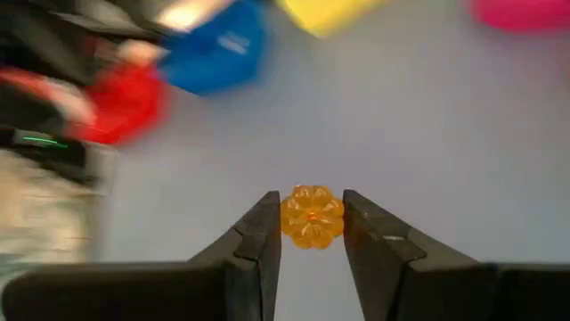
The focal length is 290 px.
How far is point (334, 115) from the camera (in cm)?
30.1
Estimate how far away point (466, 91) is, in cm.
24.0
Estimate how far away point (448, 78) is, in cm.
25.3
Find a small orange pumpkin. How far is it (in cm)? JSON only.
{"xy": [311, 215], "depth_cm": 9.8}
